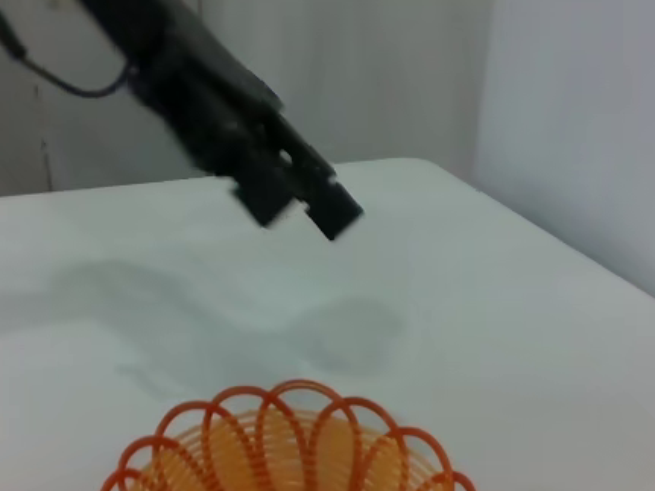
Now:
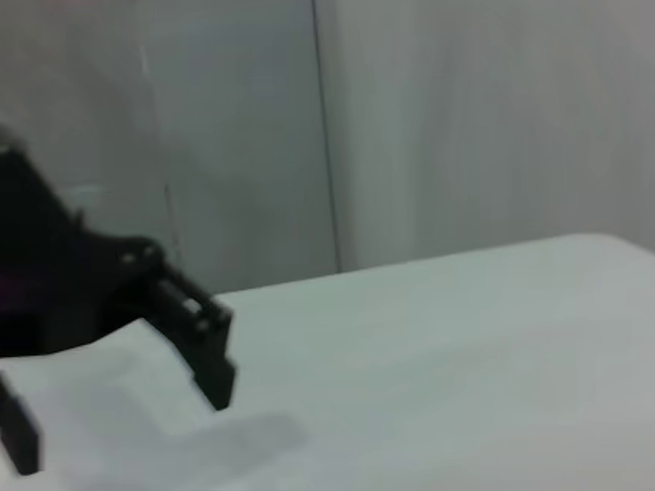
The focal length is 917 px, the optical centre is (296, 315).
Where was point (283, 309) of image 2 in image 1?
[137, 205]
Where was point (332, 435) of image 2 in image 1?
[168, 314]
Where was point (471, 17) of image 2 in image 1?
out of view
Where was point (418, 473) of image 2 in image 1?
[238, 346]
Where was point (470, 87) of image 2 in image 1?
[336, 12]
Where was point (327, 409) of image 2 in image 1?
[167, 293]
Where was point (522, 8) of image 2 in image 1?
out of view
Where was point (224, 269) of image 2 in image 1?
[92, 172]
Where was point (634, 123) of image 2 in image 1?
[473, 61]
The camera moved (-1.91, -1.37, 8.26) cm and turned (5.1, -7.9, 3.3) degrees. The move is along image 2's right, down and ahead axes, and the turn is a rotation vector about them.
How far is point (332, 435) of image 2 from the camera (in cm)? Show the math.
Same point in image 1: (168, 314)
Lens distortion: small
Without the rotation = (168, 314) rotated by (-5.1, 7.9, -3.3) degrees = (298, 399)
Shift in y = 399 - 435 = -36 px
Pixels from centre = 399 - 315 = 84 px
Depth = (focal length * move down - pixels from centre * move ahead) / shift = (917 * (-1.37) - 84 * 8.26) / (-36) = (-1256.29 - 693.84) / (-36) = -1950.13 / (-36) = 54.2 cm
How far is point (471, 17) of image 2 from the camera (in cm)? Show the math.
Same point in image 1: out of view, so can't triangulate
Depth by eye ~ 131.2 cm
